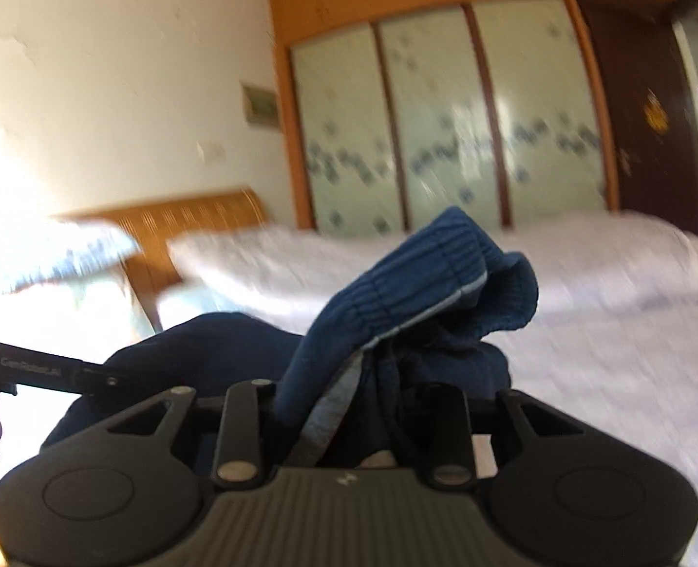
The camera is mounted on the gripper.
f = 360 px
Distance of point (103, 289) from the lens, in metres? Return JSON. -> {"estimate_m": 0.85}
How far into the scene is point (358, 191), counting from the camera, in metres? Return JSON. -> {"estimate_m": 2.38}
Of the two, point (328, 167) and point (564, 99), which one is farther back? Return JSON. -> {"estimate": "point (328, 167)"}
